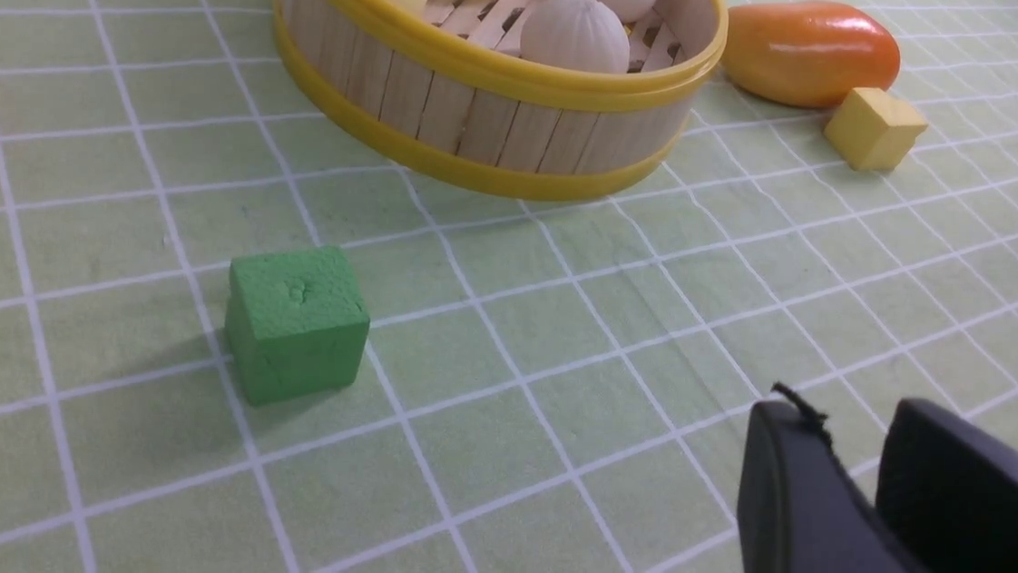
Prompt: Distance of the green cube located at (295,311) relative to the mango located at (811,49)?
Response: ~35.5 cm

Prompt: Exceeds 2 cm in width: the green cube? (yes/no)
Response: yes

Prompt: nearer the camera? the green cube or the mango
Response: the green cube

